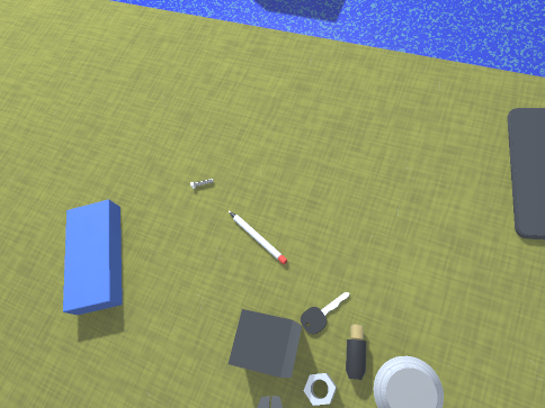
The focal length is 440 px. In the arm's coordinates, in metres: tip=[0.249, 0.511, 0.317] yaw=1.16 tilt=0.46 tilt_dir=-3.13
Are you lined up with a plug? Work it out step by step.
Plug: pixel (356, 354)
Going straight down, the gripper lands at: (345, 385)
Error right in the image ≈ 0.013 m
Error up in the image ≈ 0.026 m
Image right, in the arm's axes = (cos(yaw), sin(yaw)) = (cos(1.16), sin(1.16)) = (0.399, 0.917)
Image up, in the arm's axes = (-sin(yaw), cos(yaw)) = (-0.917, 0.399)
Move = error right * image right + error up * image up = 0.013 * (0.399, 0.917) + 0.026 * (-0.917, 0.399) = (-0.019, 0.022) m
Target = tip + move = (0.249, 0.511) + (-0.019, 0.022) = (0.230, 0.533) m
Length of the move = sqrt((-0.019)^2 + 0.022^2) = 0.029 m
Lined up (within 0.02 m)? 0.029 >= 0.02, so no
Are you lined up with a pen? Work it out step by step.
Pen: pixel (259, 238)
Going straight down, the gripper lands at: (345, 385)
Error right in the image ≈ -0.084 m
Error up in the image ≈ 0.145 m
Image right, in the arm's axes = (cos(yaw), sin(yaw)) = (cos(1.16), sin(1.16)) = (0.399, 0.917)
Image up, in the arm's axes = (-sin(yaw), cos(yaw)) = (-0.917, 0.399)
Move = error right * image right + error up * image up = -0.084 * (0.399, 0.917) + 0.145 * (-0.917, 0.399) = (-0.166, -0.019) m
Target = tip + move = (0.249, 0.511) + (-0.166, -0.019) = (0.083, 0.492) m
Length of the move = sqrt((-0.166)^2 + (-0.019)^2) = 0.167 m
Lined up (within 0.02 m)? 0.167 >= 0.02, so no
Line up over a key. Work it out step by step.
Key: pixel (319, 315)
Going straight down, the gripper lands at: (345, 385)
Error right in the image ≈ -0.022 m
Error up in the image ≈ 0.063 m
Image right, in the arm's axes = (cos(yaw), sin(yaw)) = (cos(1.16), sin(1.16)) = (0.399, 0.917)
Image up, in the arm's axes = (-sin(yaw), cos(yaw)) = (-0.917, 0.399)
Move = error right * image right + error up * image up = -0.022 * (0.399, 0.917) + 0.063 * (-0.917, 0.399) = (-0.067, 0.005) m
Target = tip + move = (0.249, 0.511) + (-0.067, 0.005) = (0.182, 0.516) m
Length of the move = sqrt((-0.067)^2 + 0.005^2) = 0.067 m
Lined up before the move (within 0.02 m)? 0.067 >= 0.02, so no
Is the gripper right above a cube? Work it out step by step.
Cube: pixel (266, 344)
Going straight down, the gripper lands at: (345, 385)
Error right in the image ≈ -0.064 m
Error up in the image ≈ 0.034 m
Image right, in the arm's axes = (cos(yaw), sin(yaw)) = (cos(1.16), sin(1.16)) = (0.399, 0.917)
Image up, in the arm's axes = (-sin(yaw), cos(yaw)) = (-0.917, 0.399)
Move = error right * image right + error up * image up = -0.064 * (0.399, 0.917) + 0.034 * (-0.917, 0.399) = (-0.057, -0.045) m
Target = tip + move = (0.249, 0.511) + (-0.057, -0.045) = (0.192, 0.466) m
Length of the move = sqrt((-0.057)^2 + (-0.045)^2) = 0.073 m
Lined up (within 0.02 m)? 0.073 >= 0.02, so no
